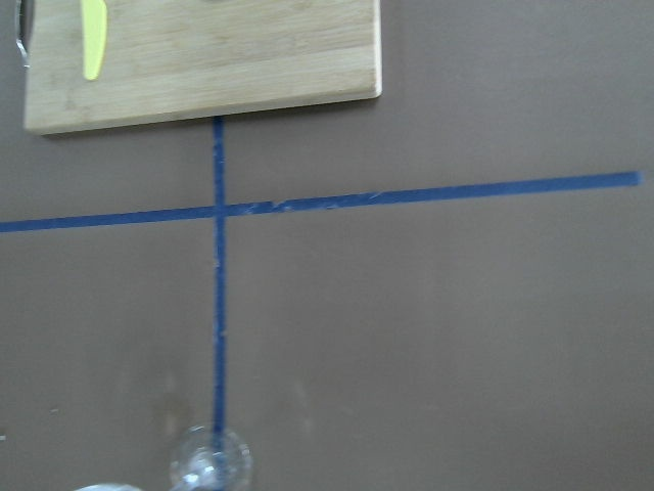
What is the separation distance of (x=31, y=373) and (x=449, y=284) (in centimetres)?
38.7

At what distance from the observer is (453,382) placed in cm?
35.8

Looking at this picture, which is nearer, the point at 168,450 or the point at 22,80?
the point at 168,450

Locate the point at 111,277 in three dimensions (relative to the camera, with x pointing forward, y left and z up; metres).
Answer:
(0.427, 0.195, -0.030)

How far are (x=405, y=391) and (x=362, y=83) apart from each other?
0.795ft

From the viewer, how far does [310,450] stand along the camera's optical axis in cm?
37.7

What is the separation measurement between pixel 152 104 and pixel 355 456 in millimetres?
338

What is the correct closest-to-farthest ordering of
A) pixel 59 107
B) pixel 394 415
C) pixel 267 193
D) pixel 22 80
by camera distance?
pixel 394 415
pixel 267 193
pixel 59 107
pixel 22 80

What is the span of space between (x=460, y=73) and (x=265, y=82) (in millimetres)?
157

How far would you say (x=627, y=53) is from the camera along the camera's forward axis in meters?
0.347

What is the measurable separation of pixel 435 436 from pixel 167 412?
225mm

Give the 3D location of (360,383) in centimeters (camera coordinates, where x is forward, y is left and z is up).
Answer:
(37.2, -2.5, -11.0)

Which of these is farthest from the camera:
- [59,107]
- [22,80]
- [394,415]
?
[22,80]

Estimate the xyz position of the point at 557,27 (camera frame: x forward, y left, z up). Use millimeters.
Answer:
(359, -175, 165)

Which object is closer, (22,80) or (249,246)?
(249,246)

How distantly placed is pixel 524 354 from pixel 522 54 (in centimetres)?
22.8

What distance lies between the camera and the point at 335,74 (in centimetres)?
37.8

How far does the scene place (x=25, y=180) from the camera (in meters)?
0.455

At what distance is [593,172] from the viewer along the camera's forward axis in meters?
0.347

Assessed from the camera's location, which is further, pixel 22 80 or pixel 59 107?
pixel 22 80

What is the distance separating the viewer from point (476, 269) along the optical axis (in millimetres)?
360

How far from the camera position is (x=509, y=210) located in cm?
35.7

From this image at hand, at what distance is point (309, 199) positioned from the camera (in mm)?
392
